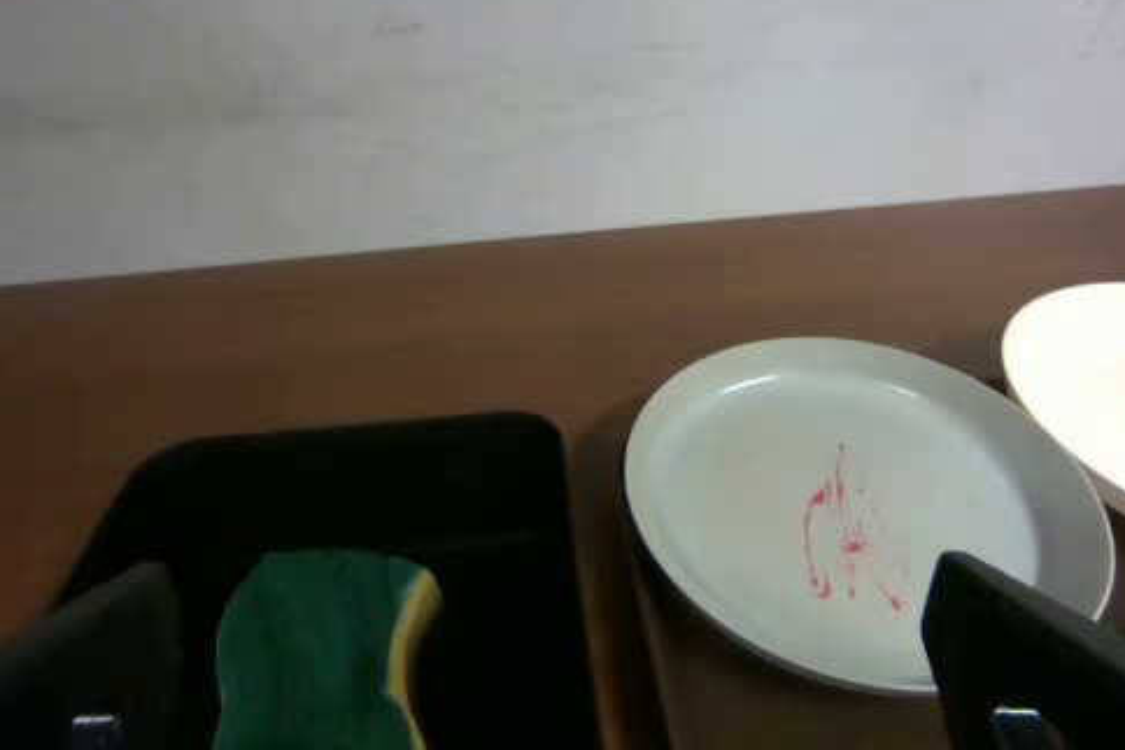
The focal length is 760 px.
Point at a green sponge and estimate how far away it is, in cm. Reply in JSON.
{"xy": [331, 611], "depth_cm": 28.0}
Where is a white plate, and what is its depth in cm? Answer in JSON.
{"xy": [823, 439], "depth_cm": 36.3}
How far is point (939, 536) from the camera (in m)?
0.315
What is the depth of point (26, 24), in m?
0.519
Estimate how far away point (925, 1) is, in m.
0.578
